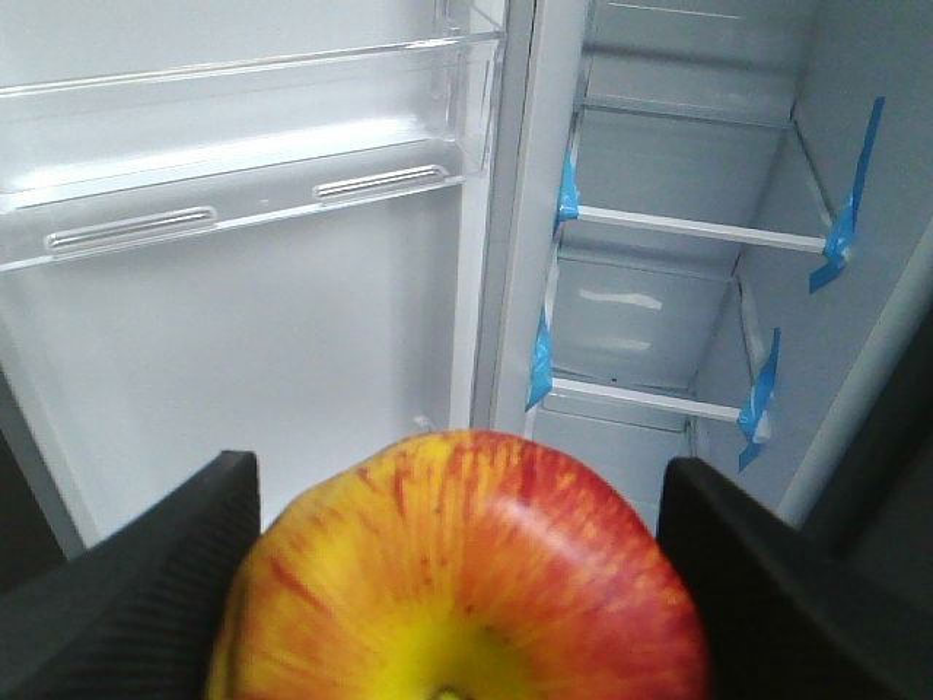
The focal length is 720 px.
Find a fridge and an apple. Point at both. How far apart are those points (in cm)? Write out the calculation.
Fridge: at (286, 244), depth ≈ 47.9 cm
Apple: at (468, 565), depth ≈ 9.1 cm
Difference across the image ≈ 14.3 cm
Depth difference = 47.9 - 9.1 = 38.8 cm
Straight-line distance = √(difference across the image² + depth difference²) = √(14.3² + 38.8²) = 41.4 cm
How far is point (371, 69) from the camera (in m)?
0.431
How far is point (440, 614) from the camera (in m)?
0.090
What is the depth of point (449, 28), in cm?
42.1
